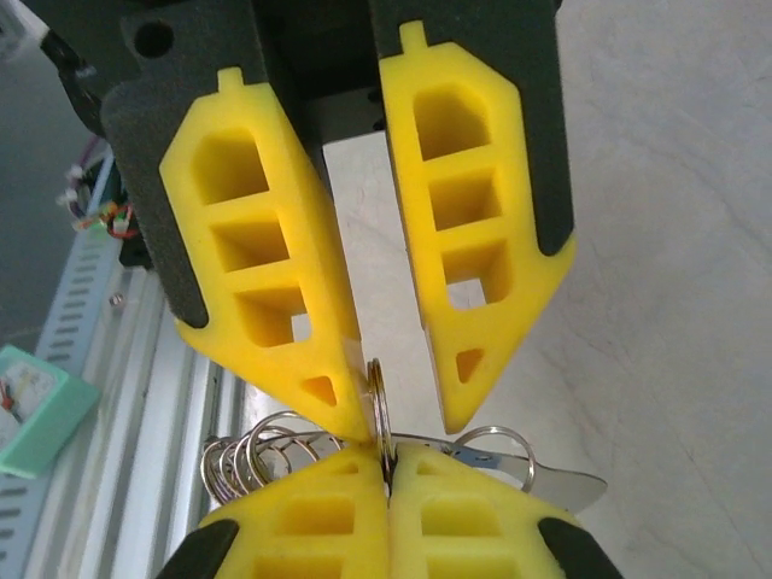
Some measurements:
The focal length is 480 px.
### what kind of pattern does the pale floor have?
it has a faint, marble-like pattern with soft grey veins.

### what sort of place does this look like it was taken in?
it looks like a workshop or lab, with metal rails and some wiring off to the left.

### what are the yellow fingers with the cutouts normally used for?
they're gripper fingers, used for grasping and holding objects.

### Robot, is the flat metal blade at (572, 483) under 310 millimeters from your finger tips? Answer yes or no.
Yes.

